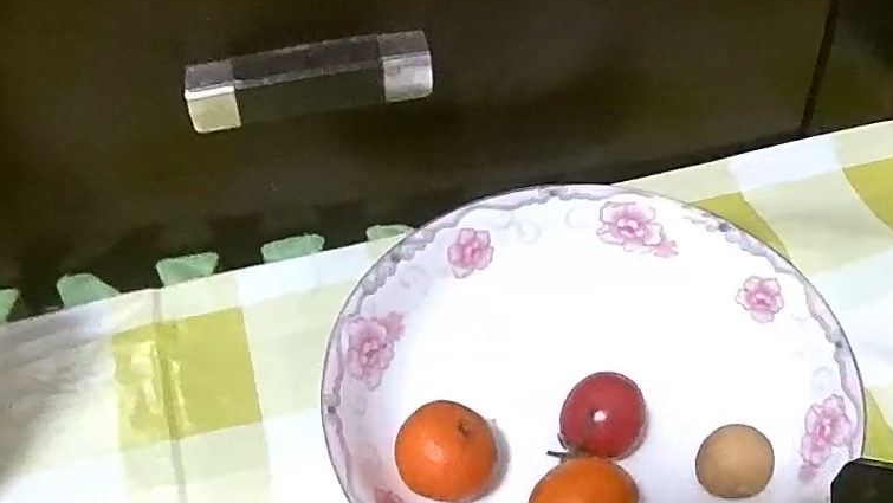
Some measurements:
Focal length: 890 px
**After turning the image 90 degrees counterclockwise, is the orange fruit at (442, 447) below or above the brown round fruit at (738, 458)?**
Below

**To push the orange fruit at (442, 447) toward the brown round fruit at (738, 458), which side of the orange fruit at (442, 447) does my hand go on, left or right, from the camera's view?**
Left

